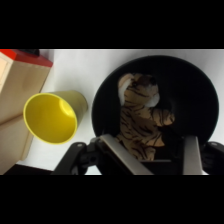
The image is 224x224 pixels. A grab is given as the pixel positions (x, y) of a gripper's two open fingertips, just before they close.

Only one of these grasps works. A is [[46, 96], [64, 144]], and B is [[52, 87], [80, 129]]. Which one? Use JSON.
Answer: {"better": "B", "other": "finger_hits_object"}

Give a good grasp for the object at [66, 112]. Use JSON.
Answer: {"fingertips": [[51, 88], [81, 128]]}

